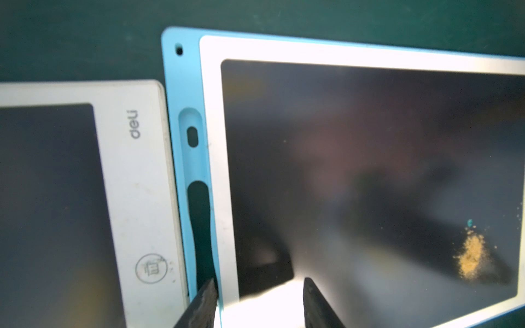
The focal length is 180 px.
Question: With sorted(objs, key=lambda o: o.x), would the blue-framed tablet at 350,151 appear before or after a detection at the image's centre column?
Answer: after

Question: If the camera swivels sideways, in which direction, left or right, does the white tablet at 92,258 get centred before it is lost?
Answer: left

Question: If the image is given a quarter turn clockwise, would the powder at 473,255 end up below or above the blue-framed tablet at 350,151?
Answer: below

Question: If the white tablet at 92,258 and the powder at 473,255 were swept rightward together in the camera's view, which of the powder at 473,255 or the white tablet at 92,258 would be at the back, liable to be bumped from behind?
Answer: the white tablet

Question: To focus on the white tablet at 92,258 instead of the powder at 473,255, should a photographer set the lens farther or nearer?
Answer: nearer

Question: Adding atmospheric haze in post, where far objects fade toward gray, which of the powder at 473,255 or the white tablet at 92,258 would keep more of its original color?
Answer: the white tablet

